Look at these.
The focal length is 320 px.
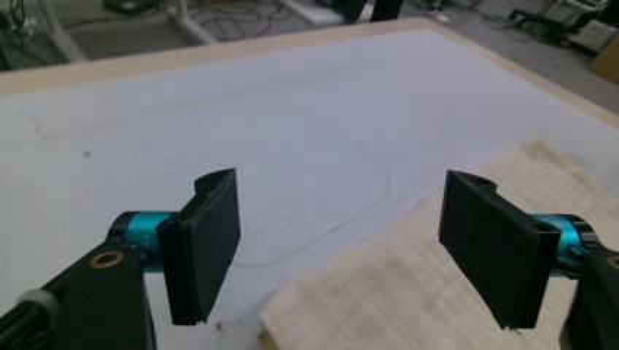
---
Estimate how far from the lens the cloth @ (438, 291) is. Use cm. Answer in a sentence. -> That's 19 centimetres.
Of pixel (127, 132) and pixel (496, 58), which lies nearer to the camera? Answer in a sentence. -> Pixel (127, 132) is closer.
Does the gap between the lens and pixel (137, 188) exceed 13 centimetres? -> Yes
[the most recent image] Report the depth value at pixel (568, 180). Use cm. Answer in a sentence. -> It's roughly 27 centimetres from the lens.
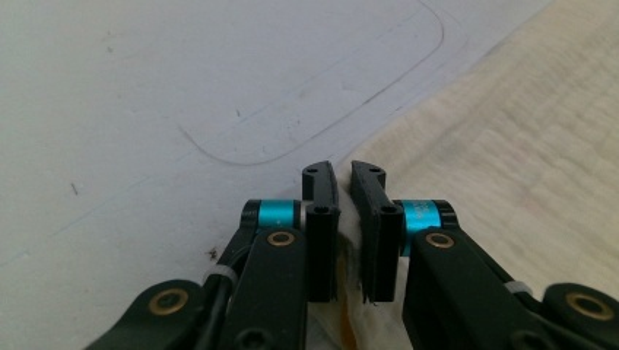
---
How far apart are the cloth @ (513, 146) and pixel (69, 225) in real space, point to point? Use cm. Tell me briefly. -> Looks like 17 centimetres.
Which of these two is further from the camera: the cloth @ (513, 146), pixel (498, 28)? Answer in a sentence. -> Pixel (498, 28) is more distant.
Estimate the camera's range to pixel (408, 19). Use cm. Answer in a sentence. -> Its depth is about 17 centimetres.
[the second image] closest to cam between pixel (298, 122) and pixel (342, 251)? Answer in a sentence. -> The nearer one is pixel (342, 251).
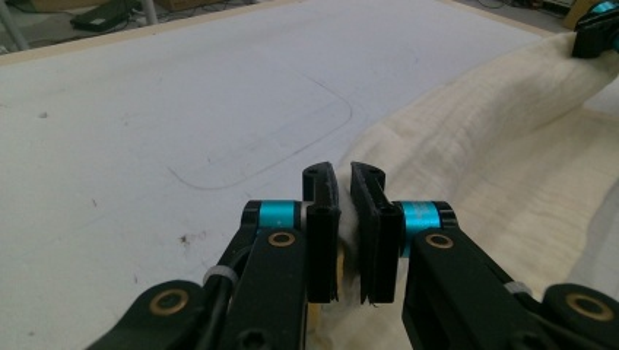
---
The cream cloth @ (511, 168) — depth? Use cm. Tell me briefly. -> Estimated at 21 centimetres.
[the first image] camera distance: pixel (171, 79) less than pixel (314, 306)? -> No
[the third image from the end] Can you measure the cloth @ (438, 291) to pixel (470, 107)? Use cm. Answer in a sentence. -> They're about 25 centimetres apart.
